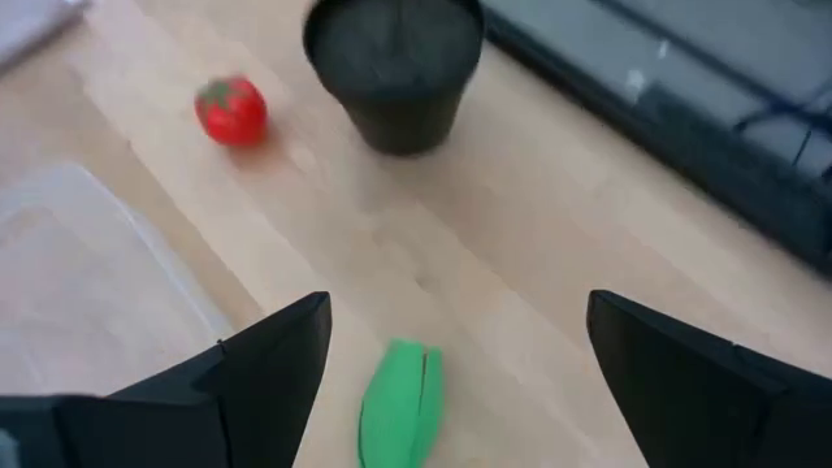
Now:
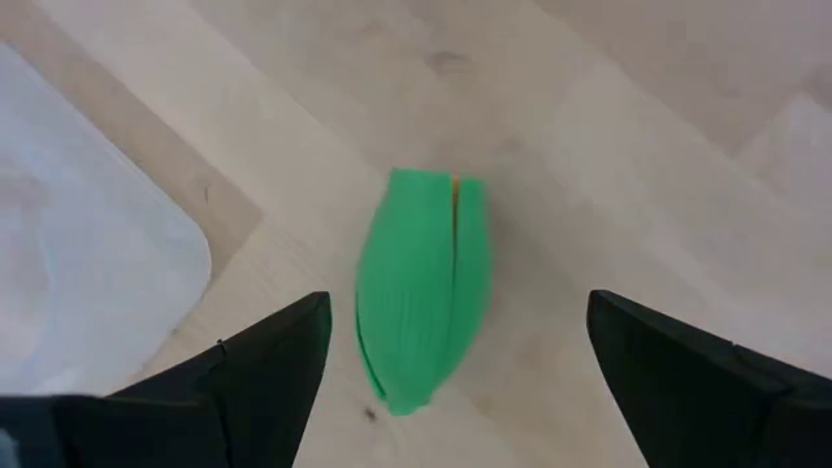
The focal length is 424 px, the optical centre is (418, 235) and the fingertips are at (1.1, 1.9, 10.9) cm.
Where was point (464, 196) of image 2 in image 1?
[431, 357]
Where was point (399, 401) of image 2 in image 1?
out of view
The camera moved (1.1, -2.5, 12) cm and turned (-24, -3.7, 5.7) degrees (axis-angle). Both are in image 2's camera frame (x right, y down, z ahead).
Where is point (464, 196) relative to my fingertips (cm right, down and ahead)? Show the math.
Match in image 1: (431, 357)
Lens distortion: small
Without the rotation = (431, 357) rotated by (24, 3.7, -5.7) degrees = (461, 173)
Shift in y = 173 - 196 = -23 px
Pixels from centre = 173 - 235 = -62 px
Depth = (focal length * move down - pixels from centre * move ahead) / shift = (424 * (-2.5) - (-62) * 12) / (-23) = (-1060 - (-744)) / (-23) = -316 / (-23) = 13.7 cm
Right of the camera = (x - centre x) * depth / focal length = (464 - 418) * 13.7 / 424 = 1.5 cm
Down from the camera = (y - centre y) * depth / focal length = (196 - 235) * 13.7 / 424 = -1.3 cm
Offset = (right, down, depth) - fingertips = (1.5, -1.3, 13.7) - (1.1, 1.9, 10.9) = (0.4, -3.2, 2.8) cm
Between the fingers? no
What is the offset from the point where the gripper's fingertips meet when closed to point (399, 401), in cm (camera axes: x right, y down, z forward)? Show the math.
Match in image 1: out of view, so can't triangulate
Depth ≈ 14.2 cm
Right of the camera = (x - centre x) * depth / focal length = (399 - 418) * 14.2 / 424 = -0.6 cm
Down from the camera = (y - centre y) * depth / focal length = (401 - 235) * 14.2 / 424 = 5.6 cm
Offset = (right, down, depth) - fingertips = (-0.6, 5.6, 14.2) - (1.1, 1.9, 10.9) = (-1.7, 3.7, 3.3) cm
Between the fingers? no
